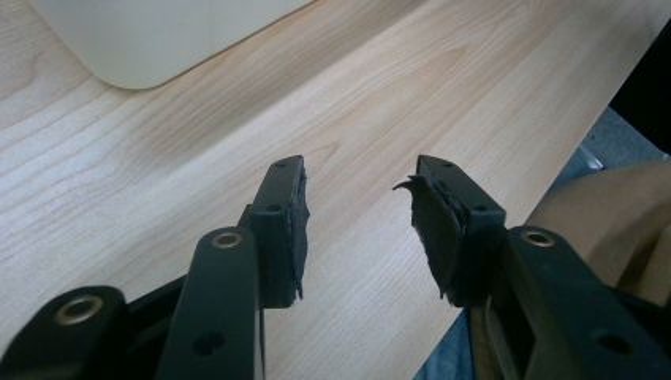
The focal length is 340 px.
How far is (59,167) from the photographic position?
165 mm

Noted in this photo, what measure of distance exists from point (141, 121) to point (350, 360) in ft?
0.55

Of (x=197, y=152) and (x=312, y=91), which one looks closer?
(x=197, y=152)

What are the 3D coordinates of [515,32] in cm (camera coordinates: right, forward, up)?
(15.7, 29.8, 13.8)

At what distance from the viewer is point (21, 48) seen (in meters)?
0.17

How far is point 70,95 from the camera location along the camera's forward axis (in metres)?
0.18

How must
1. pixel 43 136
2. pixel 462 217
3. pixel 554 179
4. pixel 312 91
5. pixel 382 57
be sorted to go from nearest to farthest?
pixel 462 217, pixel 43 136, pixel 312 91, pixel 382 57, pixel 554 179

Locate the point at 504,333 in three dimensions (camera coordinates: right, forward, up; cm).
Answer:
(3.5, 7.1, -3.0)

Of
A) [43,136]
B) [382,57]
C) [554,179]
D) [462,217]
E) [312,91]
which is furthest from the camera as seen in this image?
[554,179]

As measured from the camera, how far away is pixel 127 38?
0.476ft

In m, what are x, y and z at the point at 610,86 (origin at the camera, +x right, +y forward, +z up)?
(0.254, 0.315, 0.096)

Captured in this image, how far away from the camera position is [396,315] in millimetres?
194

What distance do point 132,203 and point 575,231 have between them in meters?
0.31

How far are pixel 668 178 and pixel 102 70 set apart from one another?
39.8 cm

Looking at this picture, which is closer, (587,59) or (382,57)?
(382,57)

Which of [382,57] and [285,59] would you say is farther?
[382,57]

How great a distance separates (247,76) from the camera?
20.9 centimetres

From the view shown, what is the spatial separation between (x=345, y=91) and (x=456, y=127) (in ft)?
0.28

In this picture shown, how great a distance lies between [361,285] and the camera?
0.19 metres

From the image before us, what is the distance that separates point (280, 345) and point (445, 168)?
0.12 meters

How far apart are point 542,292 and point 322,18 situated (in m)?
0.23

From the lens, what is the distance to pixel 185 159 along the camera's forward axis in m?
0.18

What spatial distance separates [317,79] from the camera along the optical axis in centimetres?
22.3
